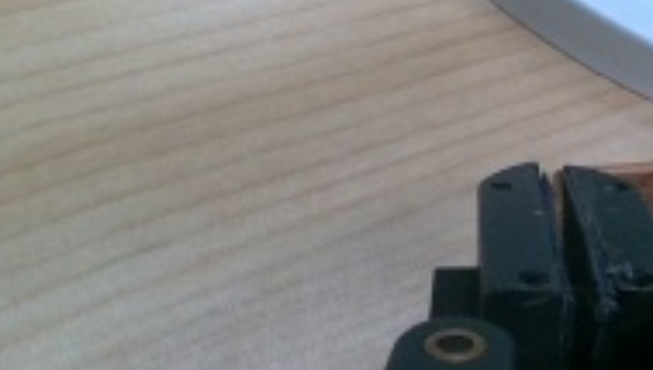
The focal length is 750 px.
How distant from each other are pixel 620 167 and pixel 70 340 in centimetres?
8.0

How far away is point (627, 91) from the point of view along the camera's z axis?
0.138 metres

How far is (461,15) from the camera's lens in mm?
146

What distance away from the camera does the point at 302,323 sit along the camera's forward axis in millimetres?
111

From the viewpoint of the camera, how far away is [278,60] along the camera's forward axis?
0.137m

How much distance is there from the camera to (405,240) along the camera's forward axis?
11.9cm

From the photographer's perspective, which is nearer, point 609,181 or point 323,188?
point 609,181

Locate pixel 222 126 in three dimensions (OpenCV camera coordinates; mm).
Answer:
(-16, -9, 129)

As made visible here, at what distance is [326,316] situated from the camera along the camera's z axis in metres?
0.111

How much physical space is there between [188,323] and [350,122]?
0.141 feet

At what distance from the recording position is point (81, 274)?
0.113 meters

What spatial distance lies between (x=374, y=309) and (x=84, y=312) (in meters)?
0.040

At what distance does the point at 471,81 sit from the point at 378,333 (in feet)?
0.172

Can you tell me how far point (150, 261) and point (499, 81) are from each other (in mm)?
68

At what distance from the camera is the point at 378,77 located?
13.6 centimetres

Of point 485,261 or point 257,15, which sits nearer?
point 485,261

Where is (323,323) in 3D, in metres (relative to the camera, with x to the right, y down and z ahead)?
(0.000, 0.020, 0.111)

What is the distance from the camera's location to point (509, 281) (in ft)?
0.244

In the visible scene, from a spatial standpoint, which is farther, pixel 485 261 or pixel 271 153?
pixel 271 153

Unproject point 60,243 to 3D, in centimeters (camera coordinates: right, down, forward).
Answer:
(-3.7, 0.9, 11.6)
